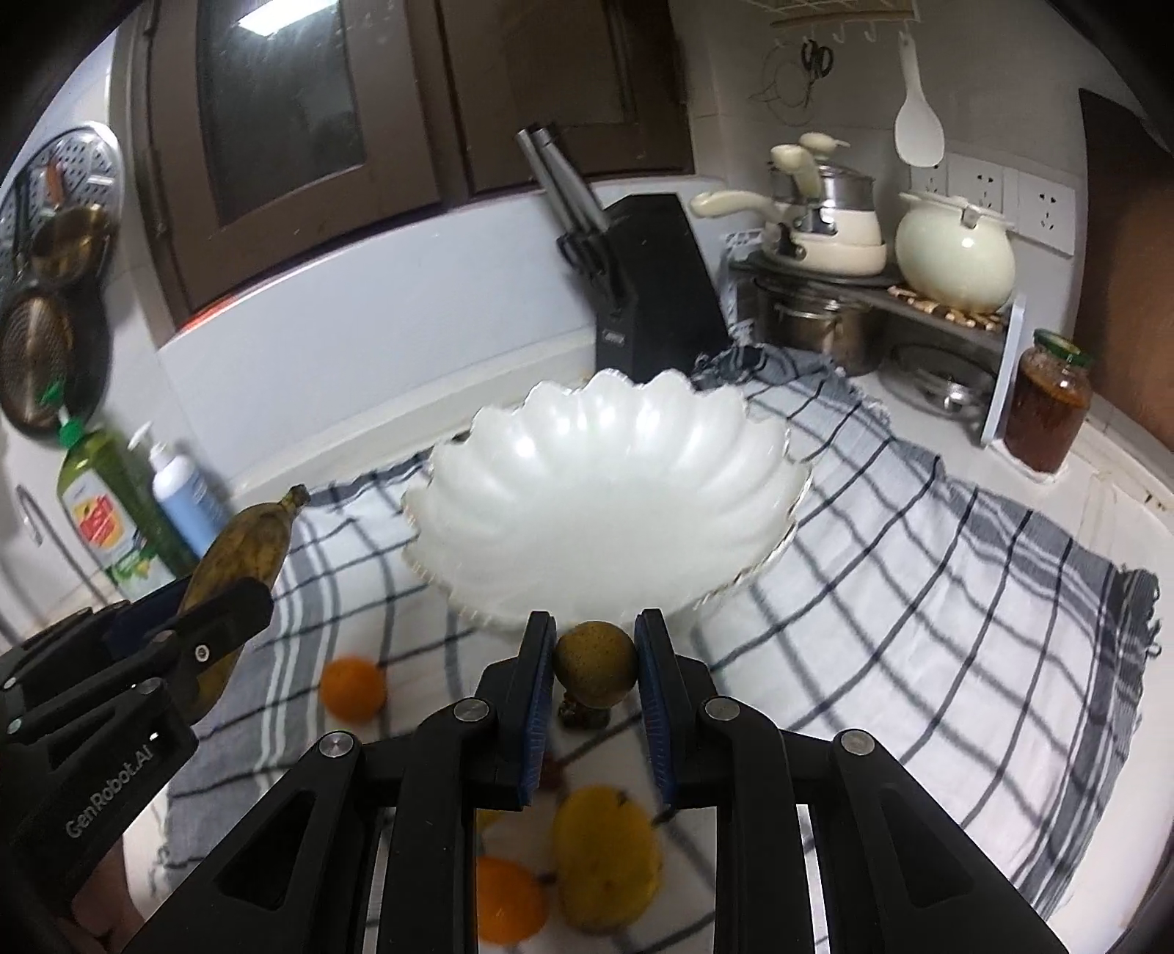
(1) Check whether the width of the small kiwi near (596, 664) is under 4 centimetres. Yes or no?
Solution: yes
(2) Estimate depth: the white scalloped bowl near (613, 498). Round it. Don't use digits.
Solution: thirty-eight centimetres
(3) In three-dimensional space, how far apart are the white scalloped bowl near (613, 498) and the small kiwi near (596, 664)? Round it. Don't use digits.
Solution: twenty-eight centimetres
